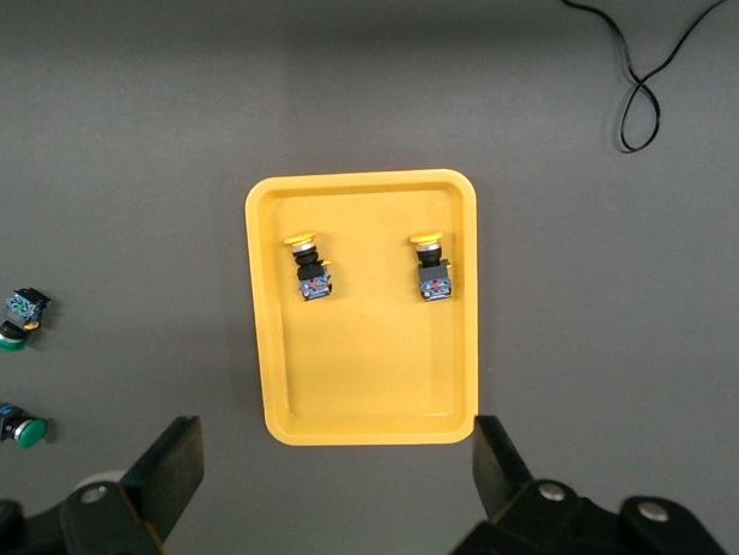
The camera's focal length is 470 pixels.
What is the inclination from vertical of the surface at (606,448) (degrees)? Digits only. 90
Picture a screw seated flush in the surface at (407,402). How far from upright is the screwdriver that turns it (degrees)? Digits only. 0
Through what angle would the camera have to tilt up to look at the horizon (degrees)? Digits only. 79
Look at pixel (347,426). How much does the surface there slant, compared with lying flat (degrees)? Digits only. 58
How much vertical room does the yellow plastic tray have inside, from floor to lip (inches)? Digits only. 1.0
